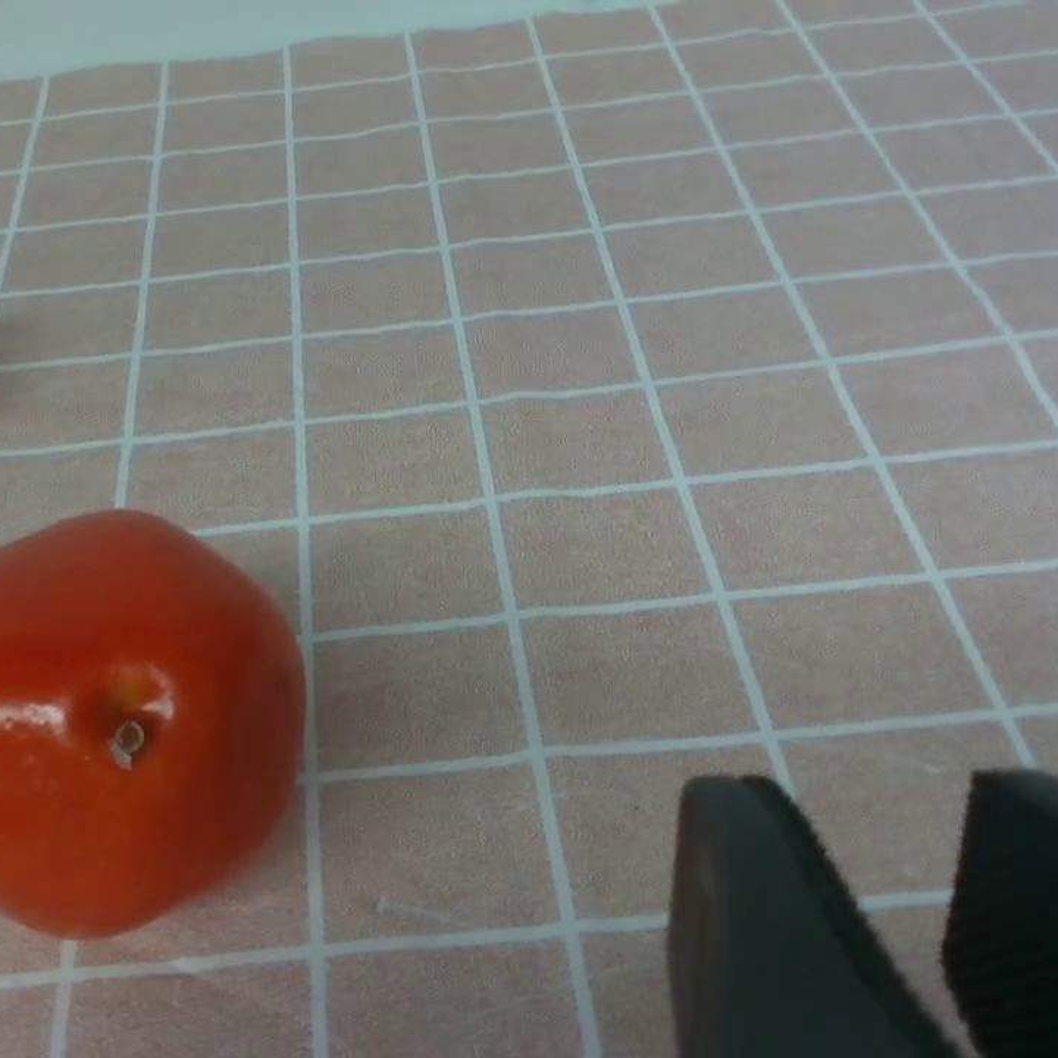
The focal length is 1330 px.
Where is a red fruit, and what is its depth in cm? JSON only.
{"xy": [87, 719], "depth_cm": 22.0}
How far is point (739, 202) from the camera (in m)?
0.437
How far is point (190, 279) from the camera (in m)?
0.432
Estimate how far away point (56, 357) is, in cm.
40.7
